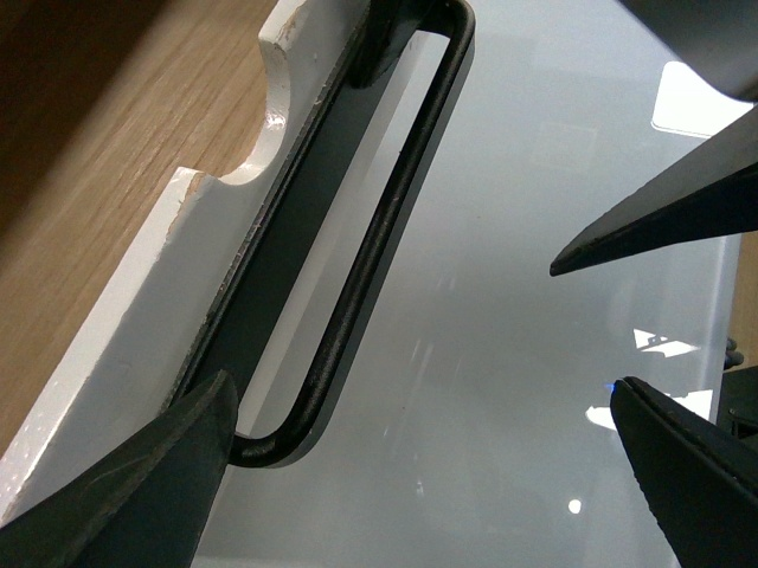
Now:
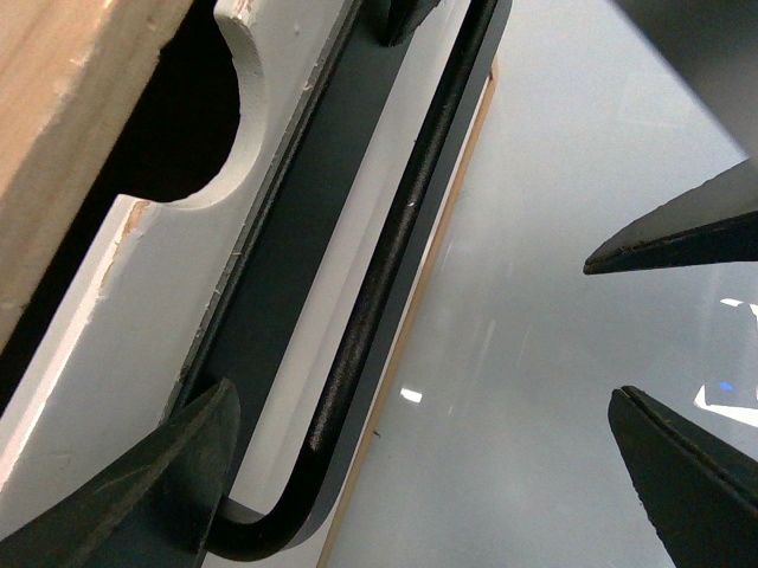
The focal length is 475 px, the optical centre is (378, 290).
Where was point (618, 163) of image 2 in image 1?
hidden
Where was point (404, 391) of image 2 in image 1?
hidden
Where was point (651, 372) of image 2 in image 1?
[423, 305]
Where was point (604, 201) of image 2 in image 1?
hidden
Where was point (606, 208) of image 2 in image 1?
hidden
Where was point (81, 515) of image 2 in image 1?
on the gripper
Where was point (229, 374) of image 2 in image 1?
on the gripper
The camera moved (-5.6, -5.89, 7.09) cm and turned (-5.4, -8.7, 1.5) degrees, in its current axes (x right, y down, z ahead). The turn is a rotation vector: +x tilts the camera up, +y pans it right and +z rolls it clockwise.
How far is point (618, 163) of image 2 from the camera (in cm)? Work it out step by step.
In image 1: hidden, so can't triangulate
Depth ≈ 26.2 cm
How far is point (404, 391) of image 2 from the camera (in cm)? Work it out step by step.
In image 1: hidden, so can't triangulate
Depth ≈ 25.6 cm
